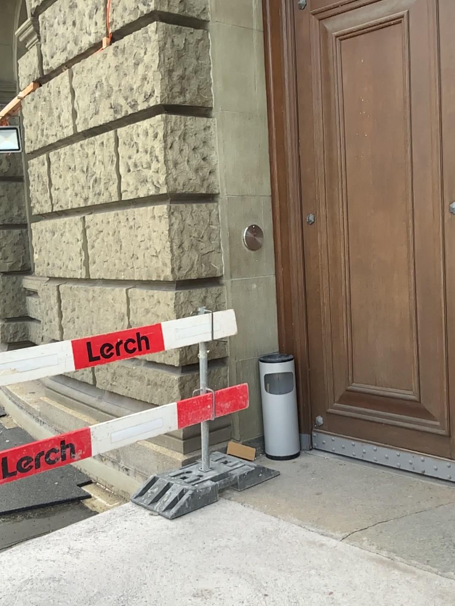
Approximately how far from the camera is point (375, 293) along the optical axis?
3862 mm

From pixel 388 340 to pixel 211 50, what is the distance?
2.02 m

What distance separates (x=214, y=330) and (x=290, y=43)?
72.3 inches

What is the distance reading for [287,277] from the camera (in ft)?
14.0

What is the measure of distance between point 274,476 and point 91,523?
41.9 inches

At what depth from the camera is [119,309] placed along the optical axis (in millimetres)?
4533

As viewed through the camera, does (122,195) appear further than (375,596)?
Yes

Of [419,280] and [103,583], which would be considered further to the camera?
[419,280]

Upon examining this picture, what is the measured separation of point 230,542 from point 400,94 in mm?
2454

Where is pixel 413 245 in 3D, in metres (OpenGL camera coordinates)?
(1.01, 0.31, -3.65)

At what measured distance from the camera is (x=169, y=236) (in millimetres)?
3958

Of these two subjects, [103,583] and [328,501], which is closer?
[103,583]

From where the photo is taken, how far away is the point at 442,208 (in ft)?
11.5

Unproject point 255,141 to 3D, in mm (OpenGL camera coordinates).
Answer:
(175, 1009, -4208)

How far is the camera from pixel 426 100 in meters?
3.48

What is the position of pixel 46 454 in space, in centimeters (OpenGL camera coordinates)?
(-85, -71, -319)

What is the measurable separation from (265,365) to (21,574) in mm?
1802

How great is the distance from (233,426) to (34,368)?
1.53 metres

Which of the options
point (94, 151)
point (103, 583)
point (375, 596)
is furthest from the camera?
point (94, 151)

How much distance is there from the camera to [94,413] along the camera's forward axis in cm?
483

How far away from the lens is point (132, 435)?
3.49 metres

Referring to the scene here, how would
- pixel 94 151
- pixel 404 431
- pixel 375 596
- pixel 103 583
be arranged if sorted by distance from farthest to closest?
pixel 94 151
pixel 404 431
pixel 103 583
pixel 375 596

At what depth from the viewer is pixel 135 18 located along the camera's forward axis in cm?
397
